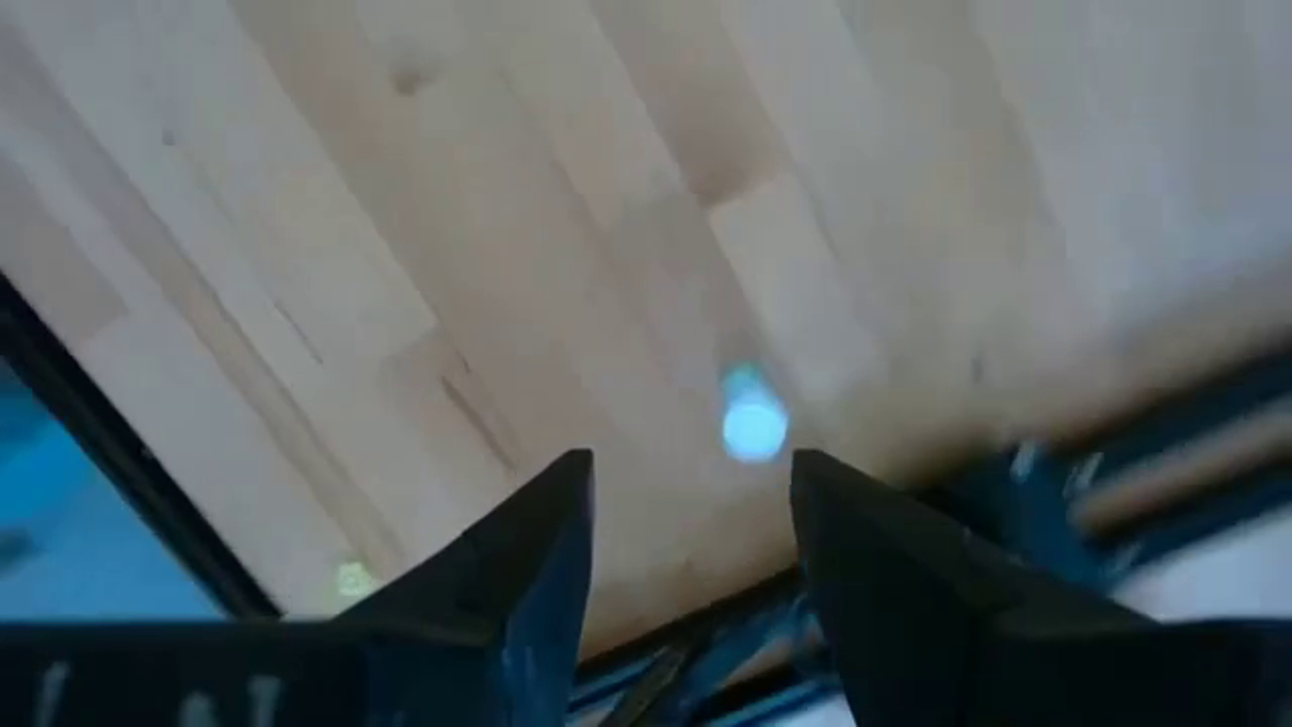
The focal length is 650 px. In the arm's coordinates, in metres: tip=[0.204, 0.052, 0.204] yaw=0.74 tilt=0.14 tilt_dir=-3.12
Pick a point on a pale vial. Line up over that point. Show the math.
Pale vial: pixel (751, 423)
Spot straight below the gripper: (717, 275)
Offset right in the picture ≈ 0.017 m
Offset up in the picture ≈ -0.054 m
Picture right, in the arm's axes = (cos(yaw), sin(yaw)) = (cos(0.74), sin(0.74)) = (0.738, 0.674)
Picture up, in the arm's axes = (-sin(yaw), cos(yaw)) = (-0.674, 0.738)
Move = offset right * picture right + offset up * picture up = 0.017 * (0.738, 0.674) + (-0.054) * (-0.674, 0.738) = (0.049, -0.028) m
New position = tip + move = (0.204, 0.052) + (0.049, -0.028) = (0.253, 0.024) m
Length of the move = sqrt(0.049^2 + (-0.028)^2) = 0.056 m
Lined up to begin with (within 0.02 m)? 0.056 >= 0.02, so no
